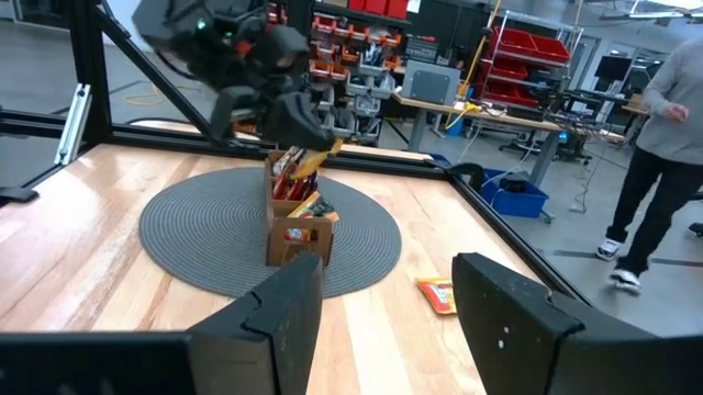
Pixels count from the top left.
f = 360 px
Should the end effector go left or right so it's aligned with the red packet at pixel <435, 286>?
right

how far is the red packet at pixel <435, 286> in front of gripper along the direction its pointing
11.1in

